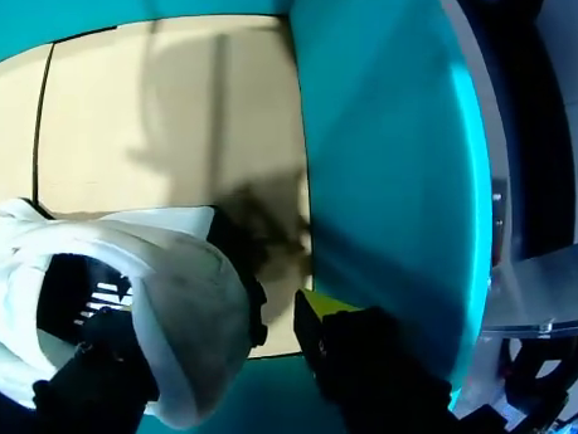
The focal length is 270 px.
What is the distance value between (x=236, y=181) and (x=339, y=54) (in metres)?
0.103

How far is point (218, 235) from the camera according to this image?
17.1 centimetres

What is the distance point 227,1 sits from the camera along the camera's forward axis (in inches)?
5.82

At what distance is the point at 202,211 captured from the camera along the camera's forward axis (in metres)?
0.156

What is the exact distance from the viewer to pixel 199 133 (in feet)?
0.543

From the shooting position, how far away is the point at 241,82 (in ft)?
0.559

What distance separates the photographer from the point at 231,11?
16.0cm

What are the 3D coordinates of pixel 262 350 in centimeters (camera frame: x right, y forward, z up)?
(-1.7, 17.9, -9.9)

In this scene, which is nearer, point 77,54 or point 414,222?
point 414,222

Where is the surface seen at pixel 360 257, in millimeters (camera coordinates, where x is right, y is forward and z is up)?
(33, 117, -18)

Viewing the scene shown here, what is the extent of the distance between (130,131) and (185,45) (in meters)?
0.078

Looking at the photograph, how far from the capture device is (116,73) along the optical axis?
0.483 feet

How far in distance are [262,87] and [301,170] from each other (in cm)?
6.6

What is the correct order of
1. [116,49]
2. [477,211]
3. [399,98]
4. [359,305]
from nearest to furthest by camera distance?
1. [477,211]
2. [399,98]
3. [359,305]
4. [116,49]

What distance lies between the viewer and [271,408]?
12.6 cm

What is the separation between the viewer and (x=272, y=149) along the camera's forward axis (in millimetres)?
177

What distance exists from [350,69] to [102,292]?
171 mm

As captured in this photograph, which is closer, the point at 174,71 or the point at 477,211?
the point at 477,211

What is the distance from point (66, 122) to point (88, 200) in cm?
6.7

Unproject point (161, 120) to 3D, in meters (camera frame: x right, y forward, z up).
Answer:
(-0.086, 0.159, 0.066)

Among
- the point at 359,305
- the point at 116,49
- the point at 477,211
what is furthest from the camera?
the point at 116,49

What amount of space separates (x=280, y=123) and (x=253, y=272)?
0.104 metres

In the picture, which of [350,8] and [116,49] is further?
[116,49]
